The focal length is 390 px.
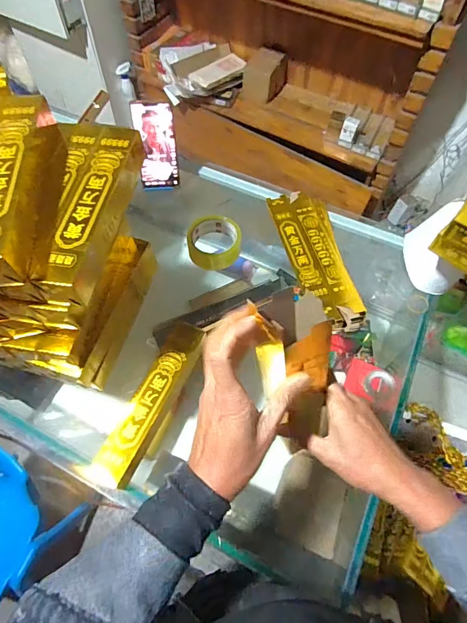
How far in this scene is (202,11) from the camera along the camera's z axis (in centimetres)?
154.8

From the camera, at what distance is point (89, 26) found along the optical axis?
147.2 centimetres

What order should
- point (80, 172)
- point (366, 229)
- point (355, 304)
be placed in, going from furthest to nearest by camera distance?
point (366, 229), point (355, 304), point (80, 172)

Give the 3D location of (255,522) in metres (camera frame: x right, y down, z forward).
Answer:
(0.032, 0.314, 0.585)

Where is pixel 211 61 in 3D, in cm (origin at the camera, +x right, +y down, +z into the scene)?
(-9.5, -107.5, 164.1)

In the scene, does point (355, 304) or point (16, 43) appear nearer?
point (355, 304)

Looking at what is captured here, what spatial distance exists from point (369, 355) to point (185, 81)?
4.304ft

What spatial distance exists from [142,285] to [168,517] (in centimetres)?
39.3

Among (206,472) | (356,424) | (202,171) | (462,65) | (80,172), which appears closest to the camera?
(206,472)

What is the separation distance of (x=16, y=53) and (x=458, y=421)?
89.90 inches

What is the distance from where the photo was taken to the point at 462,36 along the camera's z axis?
1242 millimetres

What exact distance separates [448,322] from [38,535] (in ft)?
3.824

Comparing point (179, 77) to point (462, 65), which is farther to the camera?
point (179, 77)

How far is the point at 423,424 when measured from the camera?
3.089 feet

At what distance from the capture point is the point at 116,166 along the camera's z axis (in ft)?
1.437

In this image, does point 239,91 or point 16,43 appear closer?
point 239,91

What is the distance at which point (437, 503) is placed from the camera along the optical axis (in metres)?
0.347

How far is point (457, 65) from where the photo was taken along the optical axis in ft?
4.285

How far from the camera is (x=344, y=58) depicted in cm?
158.4

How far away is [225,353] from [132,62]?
6.009 feet

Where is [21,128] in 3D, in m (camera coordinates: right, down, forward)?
(-0.222, -0.192, 0.401)

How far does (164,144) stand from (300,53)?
120.3cm

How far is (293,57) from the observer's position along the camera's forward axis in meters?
1.552
